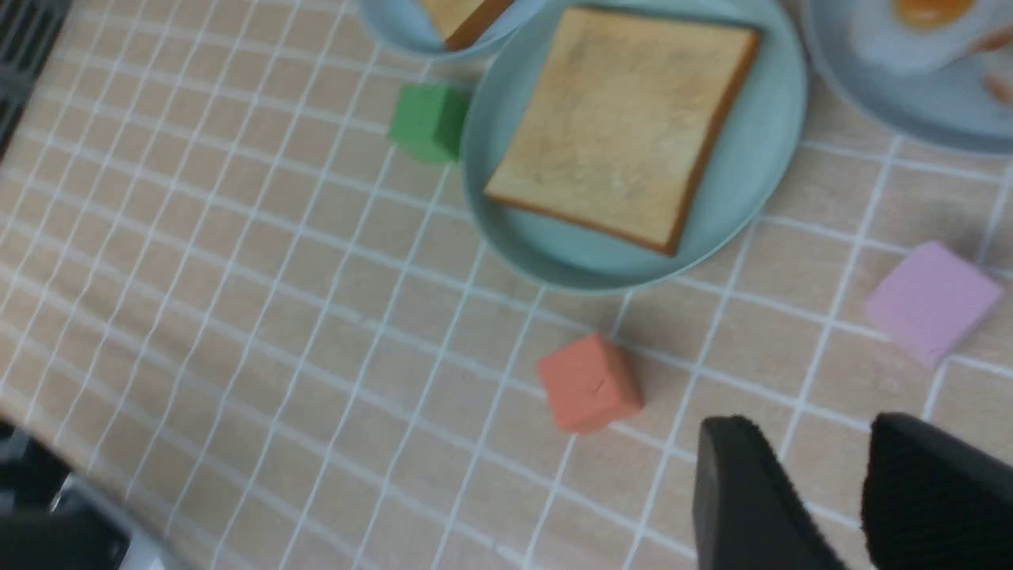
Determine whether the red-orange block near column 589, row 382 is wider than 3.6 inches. No
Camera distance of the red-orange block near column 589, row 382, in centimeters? 33.6 centimeters
